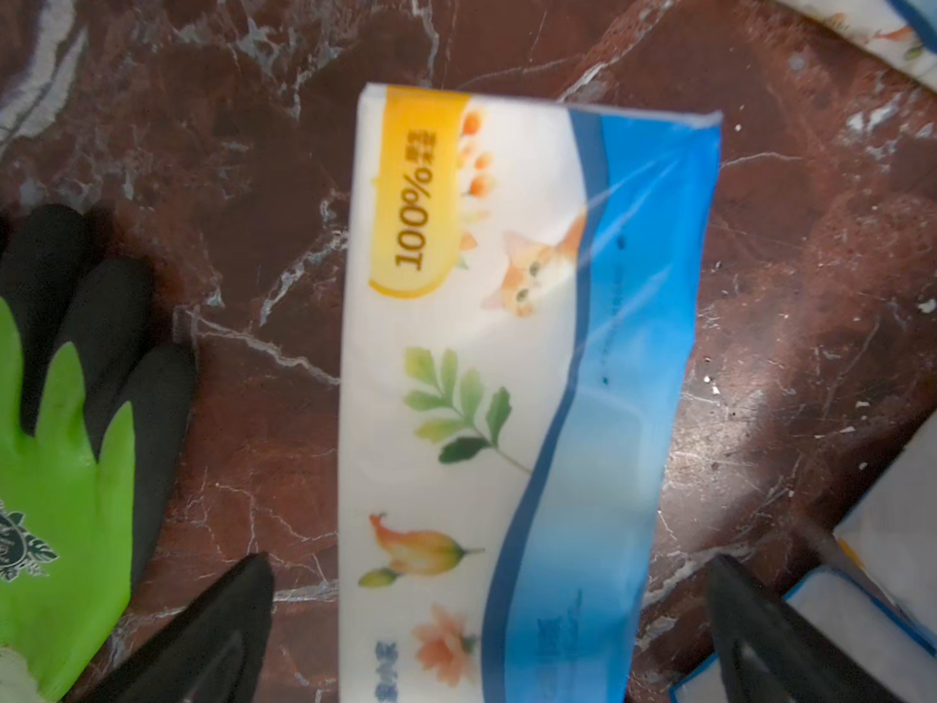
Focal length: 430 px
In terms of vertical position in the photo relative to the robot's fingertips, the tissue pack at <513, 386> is further up.
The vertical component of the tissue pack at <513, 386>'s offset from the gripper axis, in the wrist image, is 43 millimetres up.
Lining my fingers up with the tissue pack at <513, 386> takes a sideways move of 4 millimetres to the right.
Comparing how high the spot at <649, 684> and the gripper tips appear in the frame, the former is lower.
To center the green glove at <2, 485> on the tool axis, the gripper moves 187 millimetres to the left and 34 millimetres down.
